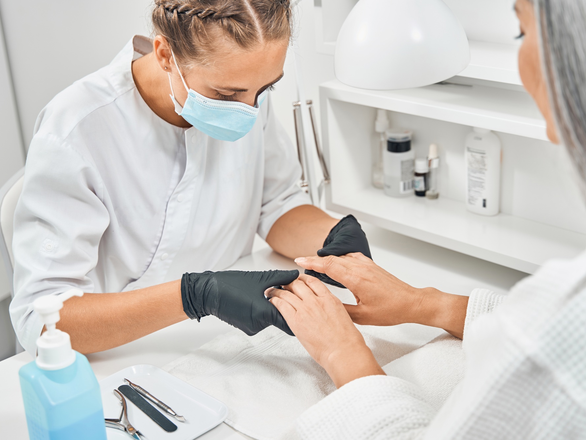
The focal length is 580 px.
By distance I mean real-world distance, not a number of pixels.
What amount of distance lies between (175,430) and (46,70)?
1.86m

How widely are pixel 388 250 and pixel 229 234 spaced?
0.39 m

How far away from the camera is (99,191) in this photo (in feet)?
3.51

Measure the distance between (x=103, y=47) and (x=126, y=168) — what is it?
116 centimetres

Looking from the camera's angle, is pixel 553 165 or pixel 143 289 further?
pixel 553 165

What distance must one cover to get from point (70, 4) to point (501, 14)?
1.56 metres

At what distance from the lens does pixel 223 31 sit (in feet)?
3.18

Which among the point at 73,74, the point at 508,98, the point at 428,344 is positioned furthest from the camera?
the point at 73,74

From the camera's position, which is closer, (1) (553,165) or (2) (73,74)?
(1) (553,165)

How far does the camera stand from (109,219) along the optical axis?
1.10 m

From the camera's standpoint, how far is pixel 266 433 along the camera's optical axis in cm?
83

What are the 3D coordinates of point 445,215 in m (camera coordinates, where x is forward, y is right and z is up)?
(1.40, 0.37, 0.01)

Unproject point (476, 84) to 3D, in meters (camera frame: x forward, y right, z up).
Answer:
(1.32, 0.42, 0.31)

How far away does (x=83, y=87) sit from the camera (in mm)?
1086

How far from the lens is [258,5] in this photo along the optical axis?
3.24 feet

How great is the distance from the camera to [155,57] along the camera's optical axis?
3.70ft

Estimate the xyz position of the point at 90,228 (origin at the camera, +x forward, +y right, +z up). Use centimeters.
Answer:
(103, -36, -1)

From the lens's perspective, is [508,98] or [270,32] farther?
[508,98]

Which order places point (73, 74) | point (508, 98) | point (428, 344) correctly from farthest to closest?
point (73, 74) → point (508, 98) → point (428, 344)

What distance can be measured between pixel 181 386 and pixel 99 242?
0.36 meters

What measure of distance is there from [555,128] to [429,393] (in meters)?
0.48

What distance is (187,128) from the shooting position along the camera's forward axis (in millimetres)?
1199

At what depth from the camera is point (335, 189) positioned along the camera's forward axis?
1520 mm
